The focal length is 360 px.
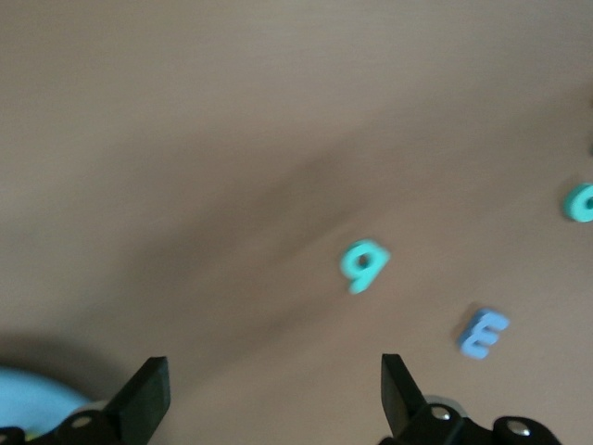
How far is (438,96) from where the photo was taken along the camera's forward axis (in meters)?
0.205

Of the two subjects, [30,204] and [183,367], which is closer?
[30,204]

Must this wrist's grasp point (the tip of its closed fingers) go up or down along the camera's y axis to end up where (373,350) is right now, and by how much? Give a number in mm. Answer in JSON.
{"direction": "down", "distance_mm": 28}

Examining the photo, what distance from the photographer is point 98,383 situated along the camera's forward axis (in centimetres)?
24.2

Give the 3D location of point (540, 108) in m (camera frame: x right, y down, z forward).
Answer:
(0.145, -0.071, 0.214)

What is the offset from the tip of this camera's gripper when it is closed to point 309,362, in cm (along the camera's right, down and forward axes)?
(1.8, 3.6, 9.4)

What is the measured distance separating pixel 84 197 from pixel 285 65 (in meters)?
0.134

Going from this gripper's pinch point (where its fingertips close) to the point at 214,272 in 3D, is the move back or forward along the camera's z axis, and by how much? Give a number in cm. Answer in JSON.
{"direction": "forward", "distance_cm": 6.1}

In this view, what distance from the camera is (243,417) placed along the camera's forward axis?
268mm

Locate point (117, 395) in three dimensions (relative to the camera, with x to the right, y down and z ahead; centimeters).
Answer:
(-6.0, 5.6, 11.7)

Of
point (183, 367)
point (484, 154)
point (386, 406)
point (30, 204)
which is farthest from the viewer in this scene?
point (183, 367)

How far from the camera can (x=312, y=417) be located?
0.277 metres

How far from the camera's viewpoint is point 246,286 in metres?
0.232

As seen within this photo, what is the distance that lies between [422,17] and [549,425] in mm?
347

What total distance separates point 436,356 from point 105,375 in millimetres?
237

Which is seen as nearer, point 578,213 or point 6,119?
point 6,119

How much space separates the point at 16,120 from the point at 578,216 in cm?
33.9

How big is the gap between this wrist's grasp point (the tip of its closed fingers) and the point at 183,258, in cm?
9.3

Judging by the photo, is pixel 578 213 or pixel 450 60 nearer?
pixel 450 60

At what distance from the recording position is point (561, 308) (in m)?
0.269

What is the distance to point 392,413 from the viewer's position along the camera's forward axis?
0.431 ft

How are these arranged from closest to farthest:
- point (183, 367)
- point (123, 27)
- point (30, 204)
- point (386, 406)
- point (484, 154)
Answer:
point (386, 406) → point (123, 27) → point (30, 204) → point (484, 154) → point (183, 367)

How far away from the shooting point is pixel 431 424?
99mm

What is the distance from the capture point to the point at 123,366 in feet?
0.789

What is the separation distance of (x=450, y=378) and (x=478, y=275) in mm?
90

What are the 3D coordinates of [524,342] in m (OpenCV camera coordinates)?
(0.175, 0.090, 0.276)

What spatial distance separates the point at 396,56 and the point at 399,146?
0.050 metres
